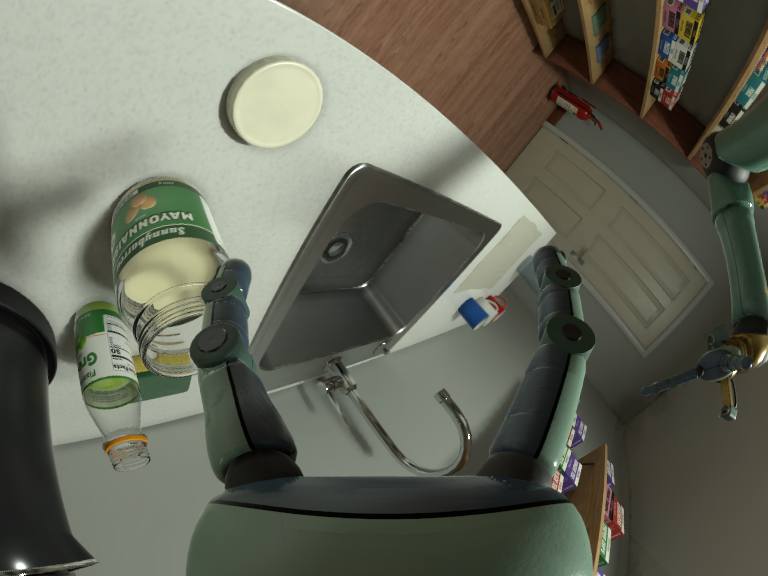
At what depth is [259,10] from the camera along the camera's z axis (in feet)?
0.43

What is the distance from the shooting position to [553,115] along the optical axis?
2236 millimetres

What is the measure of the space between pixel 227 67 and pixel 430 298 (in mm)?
720

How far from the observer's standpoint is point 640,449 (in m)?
1.49

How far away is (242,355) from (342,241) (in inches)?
25.08

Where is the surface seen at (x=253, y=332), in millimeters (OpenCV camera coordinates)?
(-186, 63, 417)

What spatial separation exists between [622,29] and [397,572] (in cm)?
202.3

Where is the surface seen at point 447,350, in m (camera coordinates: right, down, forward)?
(0.254, 0.250, 1.220)

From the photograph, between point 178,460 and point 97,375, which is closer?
point 97,375

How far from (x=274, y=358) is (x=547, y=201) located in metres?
2.60

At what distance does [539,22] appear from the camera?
3.679 feet

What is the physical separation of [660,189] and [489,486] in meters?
2.94

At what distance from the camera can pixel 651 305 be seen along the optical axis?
1.89 meters

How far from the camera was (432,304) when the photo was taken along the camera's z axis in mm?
846

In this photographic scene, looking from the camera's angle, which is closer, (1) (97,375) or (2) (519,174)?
(1) (97,375)

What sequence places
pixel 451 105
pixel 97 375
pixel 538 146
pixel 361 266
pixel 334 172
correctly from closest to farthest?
pixel 97 375 → pixel 334 172 → pixel 361 266 → pixel 451 105 → pixel 538 146

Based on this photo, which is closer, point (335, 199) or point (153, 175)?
point (153, 175)

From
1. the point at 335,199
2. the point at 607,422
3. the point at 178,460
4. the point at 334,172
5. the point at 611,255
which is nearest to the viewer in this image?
the point at 334,172

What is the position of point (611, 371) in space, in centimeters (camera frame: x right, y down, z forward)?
(192.3, 70.6, 209.8)

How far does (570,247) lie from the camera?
2.30m

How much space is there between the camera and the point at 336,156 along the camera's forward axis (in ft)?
0.91

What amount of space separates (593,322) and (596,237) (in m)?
0.71

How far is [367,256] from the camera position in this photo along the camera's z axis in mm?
802
